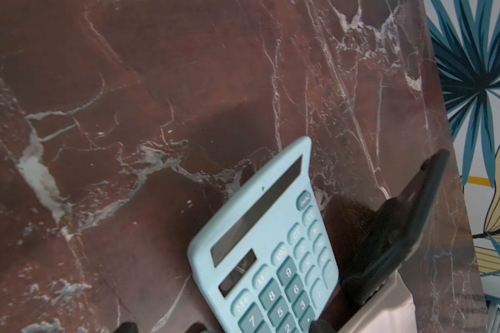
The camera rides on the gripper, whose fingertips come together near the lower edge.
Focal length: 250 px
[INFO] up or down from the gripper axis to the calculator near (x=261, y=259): down
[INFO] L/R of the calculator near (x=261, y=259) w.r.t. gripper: right
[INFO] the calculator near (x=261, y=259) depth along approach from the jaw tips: 7.4 centimeters
